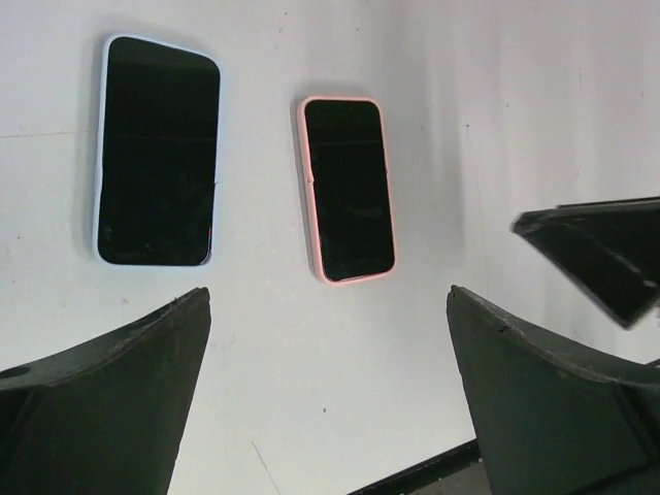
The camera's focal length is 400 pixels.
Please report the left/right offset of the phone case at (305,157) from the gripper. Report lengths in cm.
2.0 centimetres to the left
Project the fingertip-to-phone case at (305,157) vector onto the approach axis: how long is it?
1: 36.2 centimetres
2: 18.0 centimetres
2: 18.0 centimetres
